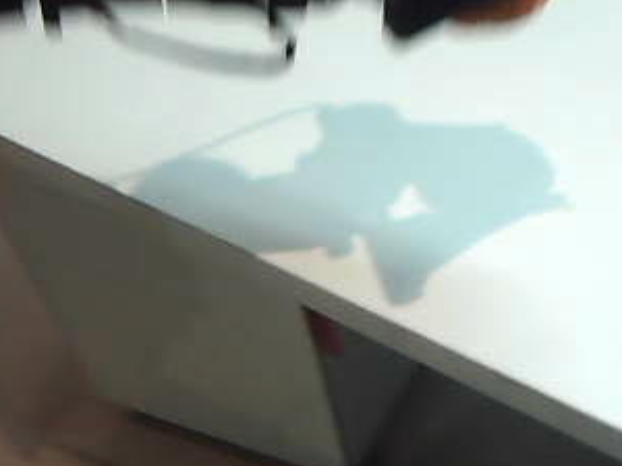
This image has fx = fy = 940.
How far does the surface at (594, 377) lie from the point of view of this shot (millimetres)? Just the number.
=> 425
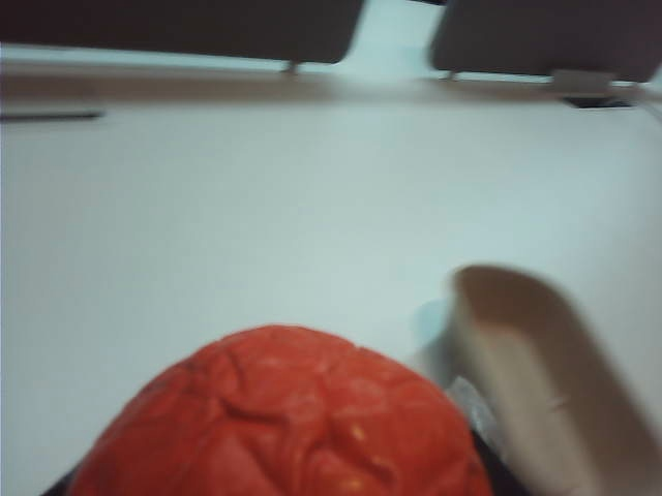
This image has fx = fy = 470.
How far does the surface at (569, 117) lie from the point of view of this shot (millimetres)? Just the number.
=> 1027
